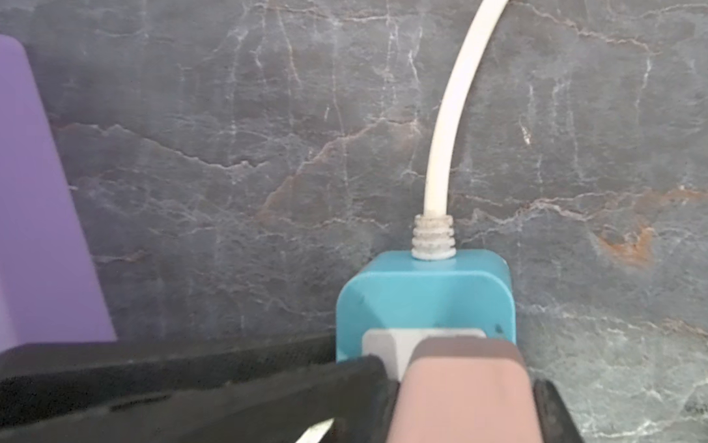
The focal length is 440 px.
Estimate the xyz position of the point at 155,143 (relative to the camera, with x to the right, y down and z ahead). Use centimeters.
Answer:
(-6.8, -2.8, 17.6)

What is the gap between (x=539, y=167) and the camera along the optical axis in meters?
0.14

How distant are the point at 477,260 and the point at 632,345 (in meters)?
0.06

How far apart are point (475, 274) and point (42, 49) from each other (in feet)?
0.58

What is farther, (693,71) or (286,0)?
(286,0)

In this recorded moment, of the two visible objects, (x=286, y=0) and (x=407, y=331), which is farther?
(x=286, y=0)

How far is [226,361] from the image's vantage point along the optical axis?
0.13 metres

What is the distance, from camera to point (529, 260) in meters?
0.14

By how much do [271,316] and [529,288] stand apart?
0.09 metres

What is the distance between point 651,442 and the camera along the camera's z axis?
5.25 inches

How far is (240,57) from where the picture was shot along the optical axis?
16.4cm

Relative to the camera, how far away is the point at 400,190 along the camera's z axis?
0.15m

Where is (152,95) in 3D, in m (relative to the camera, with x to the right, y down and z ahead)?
(-0.069, -0.044, 0.175)

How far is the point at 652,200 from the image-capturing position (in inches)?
4.96

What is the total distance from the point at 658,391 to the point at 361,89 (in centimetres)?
13.6

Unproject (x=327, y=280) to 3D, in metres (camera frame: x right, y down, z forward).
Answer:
(-0.007, 0.018, 0.161)

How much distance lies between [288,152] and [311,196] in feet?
0.05

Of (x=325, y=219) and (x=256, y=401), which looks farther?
(x=325, y=219)

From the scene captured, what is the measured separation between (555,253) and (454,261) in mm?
37

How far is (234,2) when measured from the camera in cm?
16.3

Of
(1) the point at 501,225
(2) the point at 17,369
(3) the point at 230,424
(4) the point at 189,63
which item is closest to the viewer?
(3) the point at 230,424

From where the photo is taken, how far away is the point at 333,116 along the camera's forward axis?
0.510ft

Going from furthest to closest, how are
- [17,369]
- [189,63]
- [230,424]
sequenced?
[189,63], [17,369], [230,424]
